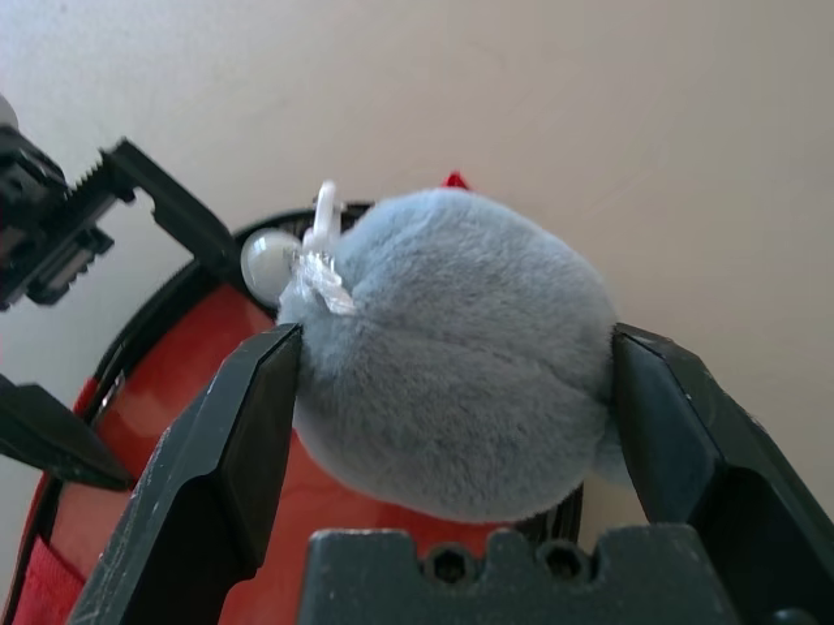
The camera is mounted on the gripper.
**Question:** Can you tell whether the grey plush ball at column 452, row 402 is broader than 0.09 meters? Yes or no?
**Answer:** No.

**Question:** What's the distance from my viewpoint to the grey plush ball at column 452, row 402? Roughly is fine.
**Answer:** Looks like 11 centimeters.

